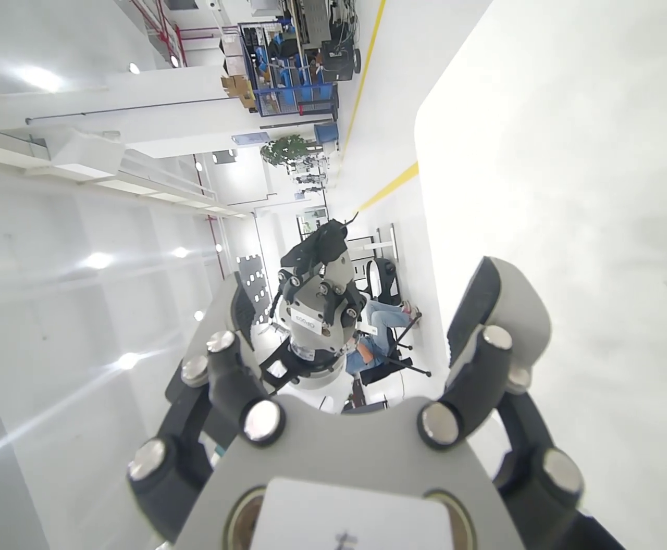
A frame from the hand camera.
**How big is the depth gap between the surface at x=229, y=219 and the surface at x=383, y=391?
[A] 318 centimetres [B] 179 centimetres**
[A]

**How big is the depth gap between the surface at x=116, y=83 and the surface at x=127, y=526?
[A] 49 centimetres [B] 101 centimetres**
[B]

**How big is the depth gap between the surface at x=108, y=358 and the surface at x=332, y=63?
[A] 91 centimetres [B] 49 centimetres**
[B]

